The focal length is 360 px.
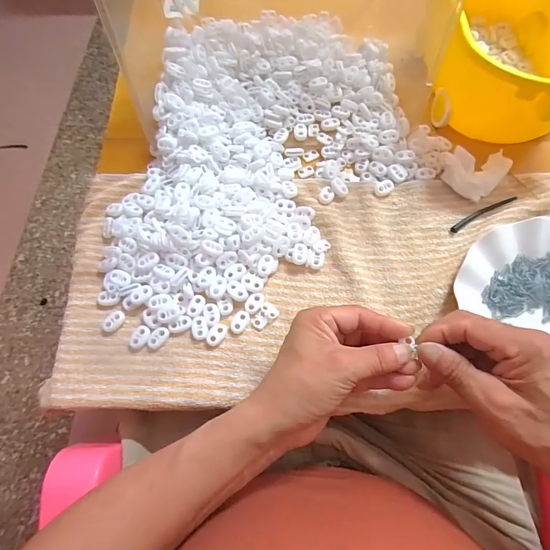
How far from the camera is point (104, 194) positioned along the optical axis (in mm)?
400

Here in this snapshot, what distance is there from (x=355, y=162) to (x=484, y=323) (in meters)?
0.232

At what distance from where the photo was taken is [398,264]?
372mm

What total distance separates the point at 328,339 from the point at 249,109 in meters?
0.285

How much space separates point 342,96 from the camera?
431 mm

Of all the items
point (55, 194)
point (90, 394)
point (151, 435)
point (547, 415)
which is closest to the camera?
point (547, 415)

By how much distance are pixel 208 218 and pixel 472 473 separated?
35.2 cm

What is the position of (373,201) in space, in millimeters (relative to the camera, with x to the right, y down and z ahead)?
(106, -80, 393)

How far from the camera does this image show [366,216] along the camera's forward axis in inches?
15.22

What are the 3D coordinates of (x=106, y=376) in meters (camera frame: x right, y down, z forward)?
(-0.156, 0.094, 0.336)

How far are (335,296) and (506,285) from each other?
167 millimetres

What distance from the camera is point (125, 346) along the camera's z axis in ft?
1.142

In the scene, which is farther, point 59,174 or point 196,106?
point 59,174

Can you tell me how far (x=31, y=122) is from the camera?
1.502 m

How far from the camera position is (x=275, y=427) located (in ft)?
0.808

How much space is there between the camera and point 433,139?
409mm

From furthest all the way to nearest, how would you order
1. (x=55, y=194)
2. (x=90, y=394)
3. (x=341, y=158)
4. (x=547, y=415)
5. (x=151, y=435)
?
(x=55, y=194), (x=341, y=158), (x=151, y=435), (x=90, y=394), (x=547, y=415)

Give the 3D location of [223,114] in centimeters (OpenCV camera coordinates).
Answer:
(-5.8, -17.9, 40.4)

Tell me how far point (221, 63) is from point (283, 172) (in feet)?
0.495

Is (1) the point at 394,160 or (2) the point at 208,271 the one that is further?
(1) the point at 394,160

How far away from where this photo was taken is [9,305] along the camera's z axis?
0.885m

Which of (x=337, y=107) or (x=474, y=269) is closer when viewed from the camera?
(x=474, y=269)

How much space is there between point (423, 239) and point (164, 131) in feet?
0.996
